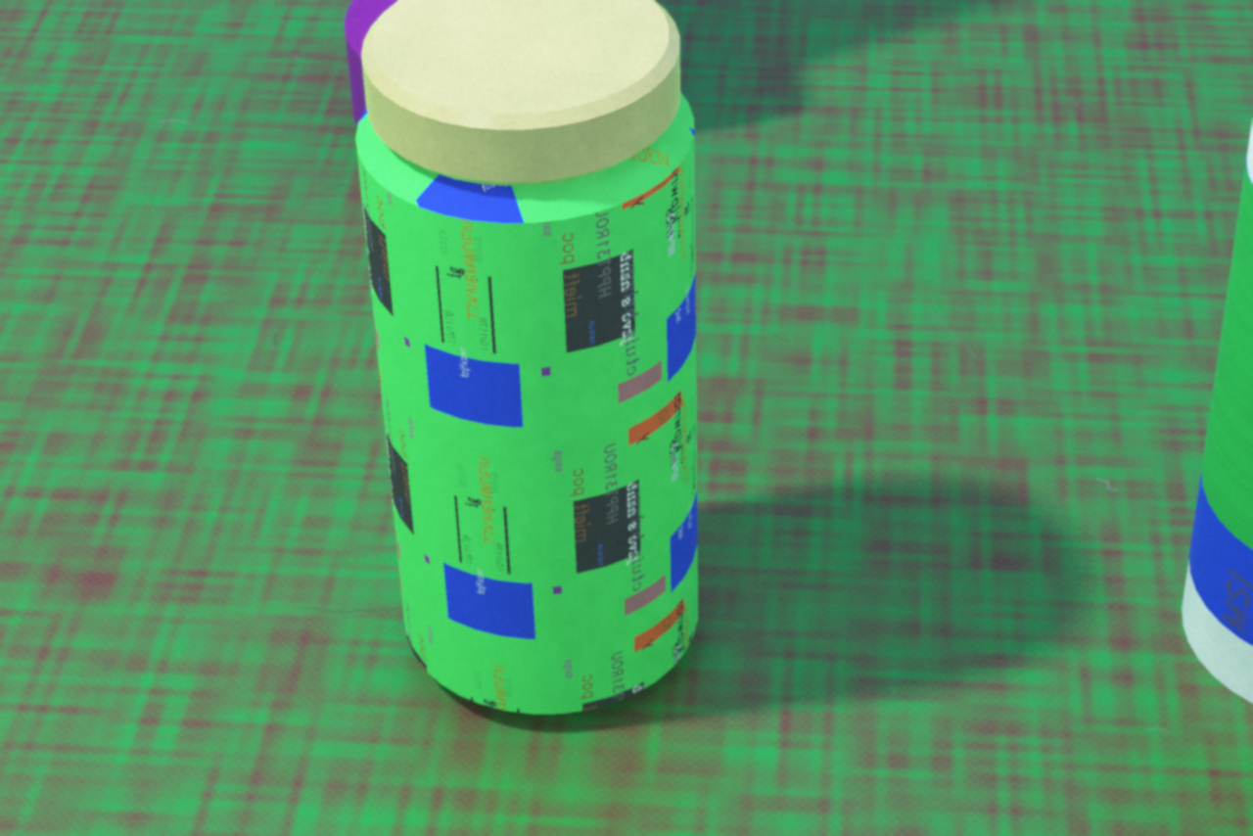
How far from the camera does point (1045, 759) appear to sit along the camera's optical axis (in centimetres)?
54.4

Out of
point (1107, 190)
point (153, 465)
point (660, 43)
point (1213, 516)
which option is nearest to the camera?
point (660, 43)

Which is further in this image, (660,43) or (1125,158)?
(1125,158)

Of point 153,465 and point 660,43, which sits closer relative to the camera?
point 660,43

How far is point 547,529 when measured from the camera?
1.699ft

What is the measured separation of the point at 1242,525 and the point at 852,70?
264 millimetres

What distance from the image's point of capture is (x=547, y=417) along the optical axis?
0.501 meters

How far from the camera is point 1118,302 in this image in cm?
66.9

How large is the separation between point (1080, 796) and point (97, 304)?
289 mm

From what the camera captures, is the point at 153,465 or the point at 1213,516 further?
the point at 153,465

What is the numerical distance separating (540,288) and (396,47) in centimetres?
5.1

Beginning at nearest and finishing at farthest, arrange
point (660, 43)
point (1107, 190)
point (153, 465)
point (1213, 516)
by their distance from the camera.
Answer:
point (660, 43), point (1213, 516), point (153, 465), point (1107, 190)

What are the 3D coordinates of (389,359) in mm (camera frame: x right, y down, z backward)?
(-46, -11, -513)

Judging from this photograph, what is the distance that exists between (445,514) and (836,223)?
0.693ft

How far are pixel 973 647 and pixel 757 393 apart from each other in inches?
3.98

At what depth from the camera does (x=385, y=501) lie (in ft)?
2.014

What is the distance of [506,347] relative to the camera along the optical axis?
0.491 metres

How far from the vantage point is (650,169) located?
483 millimetres

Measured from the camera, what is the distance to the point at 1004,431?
629 mm

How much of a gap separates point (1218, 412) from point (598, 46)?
5.94 inches

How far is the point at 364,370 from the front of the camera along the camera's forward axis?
654 mm

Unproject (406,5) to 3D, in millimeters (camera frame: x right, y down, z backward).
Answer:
(-41, -77, -496)

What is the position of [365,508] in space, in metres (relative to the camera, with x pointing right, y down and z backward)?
(-0.060, 0.021, -0.612)
